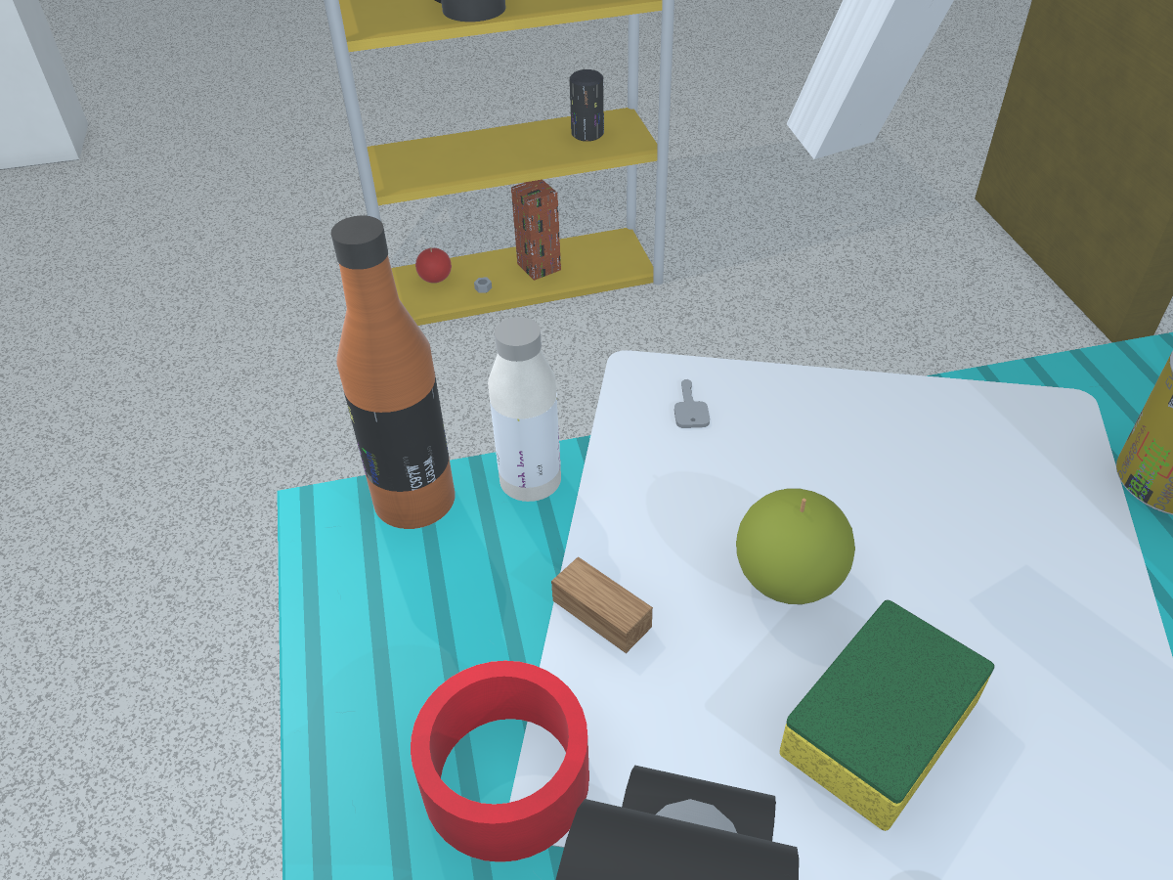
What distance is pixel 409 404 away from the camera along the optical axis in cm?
63.6

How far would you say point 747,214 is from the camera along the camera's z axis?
7.740 ft

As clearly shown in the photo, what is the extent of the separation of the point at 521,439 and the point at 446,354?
1364 millimetres

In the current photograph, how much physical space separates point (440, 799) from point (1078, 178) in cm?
196.4

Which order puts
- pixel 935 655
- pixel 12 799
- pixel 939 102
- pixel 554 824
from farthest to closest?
pixel 939 102, pixel 12 799, pixel 935 655, pixel 554 824

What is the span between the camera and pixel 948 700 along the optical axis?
0.564 m

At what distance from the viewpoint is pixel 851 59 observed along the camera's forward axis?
54.0 centimetres

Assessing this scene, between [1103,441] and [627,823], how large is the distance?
617 mm

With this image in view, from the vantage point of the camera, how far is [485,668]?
1.890 feet

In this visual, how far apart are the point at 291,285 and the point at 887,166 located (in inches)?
58.06

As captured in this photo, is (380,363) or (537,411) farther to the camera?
(537,411)

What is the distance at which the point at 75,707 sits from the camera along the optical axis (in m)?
1.465

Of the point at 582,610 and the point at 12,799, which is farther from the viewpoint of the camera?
the point at 12,799

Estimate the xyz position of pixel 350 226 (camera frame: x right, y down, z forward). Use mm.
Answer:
(-136, -123, 576)

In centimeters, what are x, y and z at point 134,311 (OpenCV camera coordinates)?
(-97.0, -27.6, 214.1)

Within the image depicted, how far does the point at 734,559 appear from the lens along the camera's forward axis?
2.260ft

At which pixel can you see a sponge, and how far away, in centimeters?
[885,712], 55.9 centimeters

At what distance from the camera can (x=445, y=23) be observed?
1.697 m
